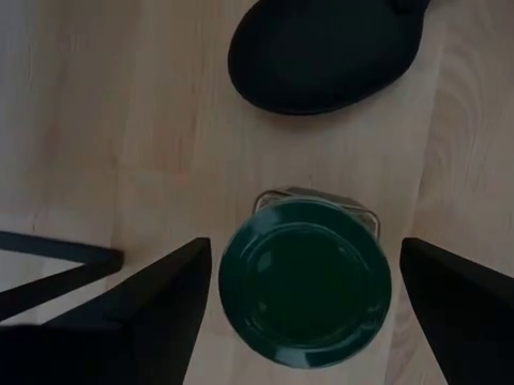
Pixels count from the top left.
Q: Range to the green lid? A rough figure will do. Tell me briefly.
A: About 9 cm.
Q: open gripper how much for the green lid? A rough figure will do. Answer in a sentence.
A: I'd estimate 4 cm.
